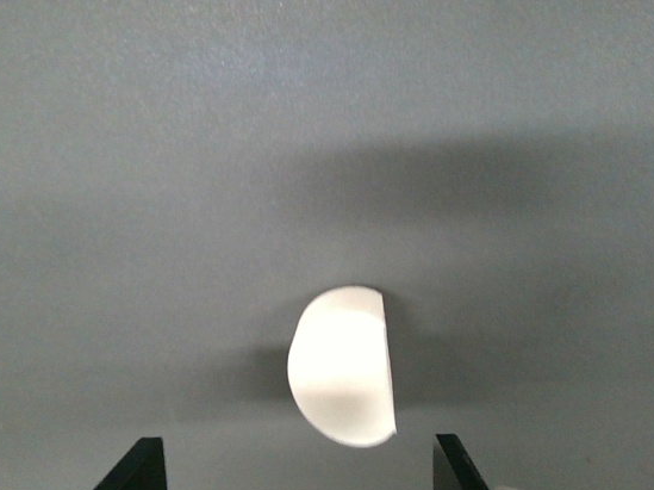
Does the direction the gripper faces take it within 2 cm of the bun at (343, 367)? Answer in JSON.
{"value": false}
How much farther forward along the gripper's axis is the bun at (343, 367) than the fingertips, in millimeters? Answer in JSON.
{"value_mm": 29}
